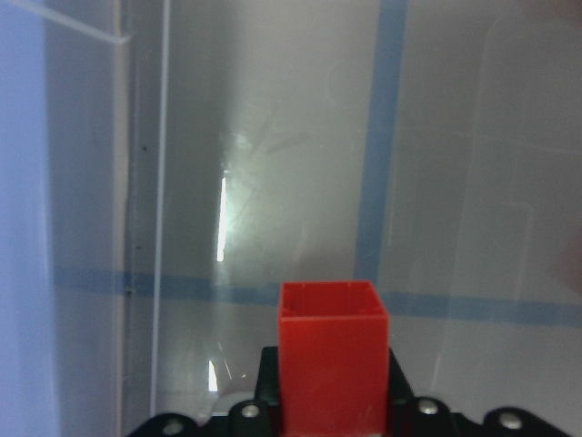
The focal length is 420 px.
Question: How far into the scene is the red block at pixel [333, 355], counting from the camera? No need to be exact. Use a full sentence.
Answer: The distance from the camera to the red block at pixel [333, 355] is 13 centimetres.

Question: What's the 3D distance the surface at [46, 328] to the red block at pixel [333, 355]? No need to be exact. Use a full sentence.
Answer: The Euclidean distance from the surface at [46, 328] to the red block at pixel [333, 355] measures 14 centimetres.

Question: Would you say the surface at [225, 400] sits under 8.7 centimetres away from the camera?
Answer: no

